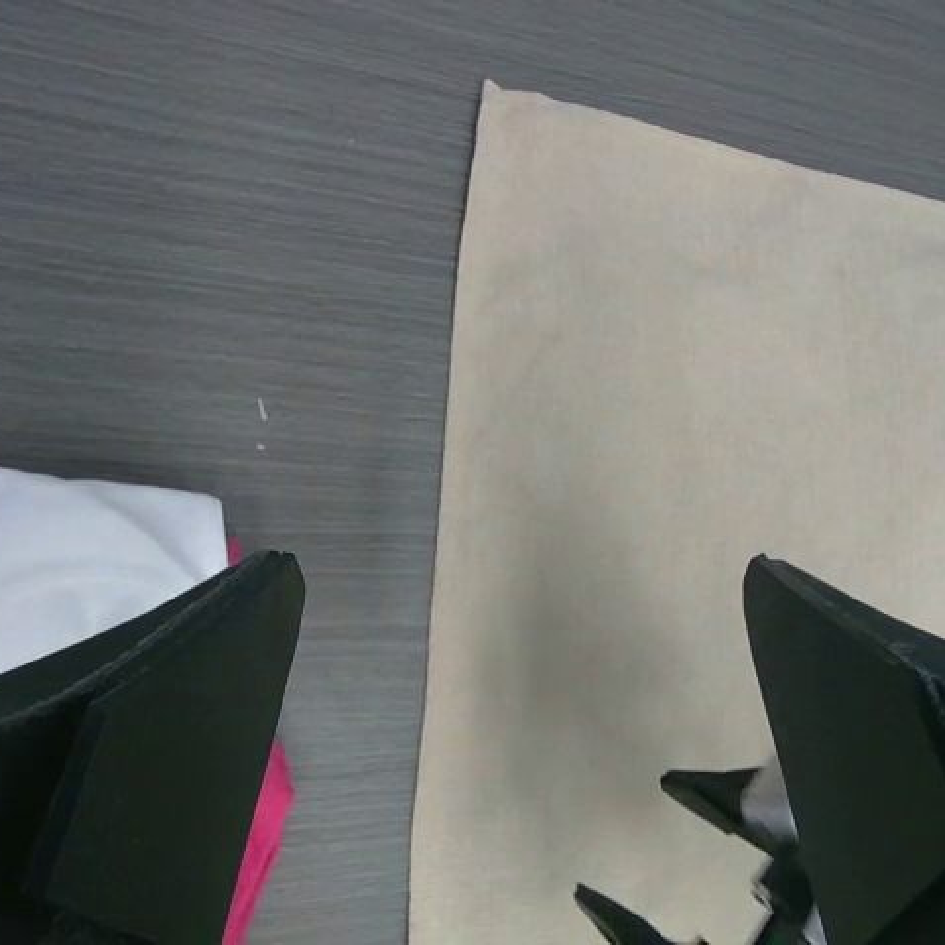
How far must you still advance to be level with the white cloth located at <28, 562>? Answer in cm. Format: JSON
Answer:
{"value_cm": 7.8}
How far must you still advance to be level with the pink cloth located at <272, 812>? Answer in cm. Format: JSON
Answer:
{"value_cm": 1.9}
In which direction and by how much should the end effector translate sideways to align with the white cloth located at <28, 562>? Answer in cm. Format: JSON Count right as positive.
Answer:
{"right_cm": -18.6}
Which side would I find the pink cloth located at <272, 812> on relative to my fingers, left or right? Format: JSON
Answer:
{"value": "left"}
